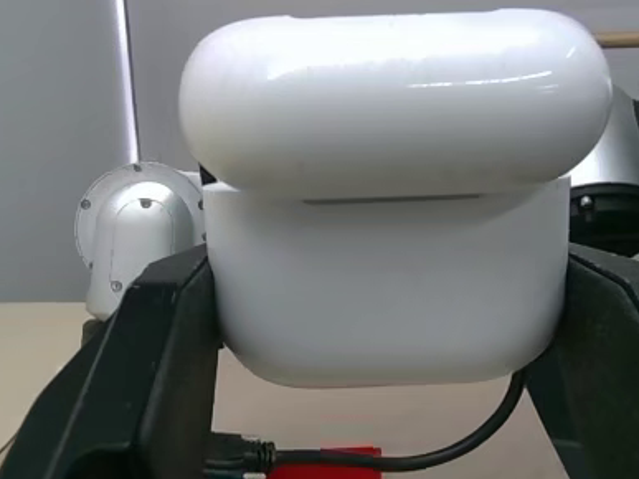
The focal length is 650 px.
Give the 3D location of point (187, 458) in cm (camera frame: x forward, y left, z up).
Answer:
(7.2, 1.5, -2.4)

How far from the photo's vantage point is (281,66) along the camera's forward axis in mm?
71

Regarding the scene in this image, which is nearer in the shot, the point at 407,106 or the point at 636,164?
the point at 407,106

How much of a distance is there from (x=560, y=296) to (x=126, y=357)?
0.188ft

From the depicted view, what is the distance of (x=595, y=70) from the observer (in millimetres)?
71

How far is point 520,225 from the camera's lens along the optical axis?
84 mm

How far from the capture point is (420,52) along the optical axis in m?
0.07

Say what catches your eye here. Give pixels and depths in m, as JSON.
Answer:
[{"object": "glossy white rounded plastic case", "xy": [390, 187], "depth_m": 0.078}]

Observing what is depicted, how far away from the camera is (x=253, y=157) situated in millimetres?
74

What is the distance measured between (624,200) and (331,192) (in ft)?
0.72

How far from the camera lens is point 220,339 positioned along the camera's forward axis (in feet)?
0.32

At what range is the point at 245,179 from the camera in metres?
0.08

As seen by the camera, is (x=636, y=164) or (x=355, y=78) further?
(x=636, y=164)

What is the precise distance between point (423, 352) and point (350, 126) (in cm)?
3.5

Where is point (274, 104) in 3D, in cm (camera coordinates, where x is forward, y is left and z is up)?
(7.1, 0.5, 1.5)

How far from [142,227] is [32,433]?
8.71 inches

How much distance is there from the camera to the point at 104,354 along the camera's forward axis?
0.223 ft
